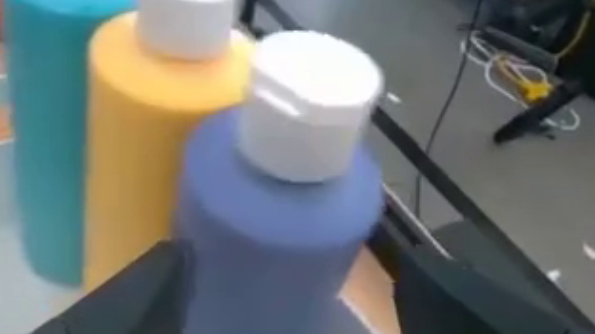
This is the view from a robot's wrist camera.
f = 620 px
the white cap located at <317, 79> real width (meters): 0.025
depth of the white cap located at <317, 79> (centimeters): 12.7
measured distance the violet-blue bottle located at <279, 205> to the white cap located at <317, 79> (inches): 1.1
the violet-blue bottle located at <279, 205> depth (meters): 0.136
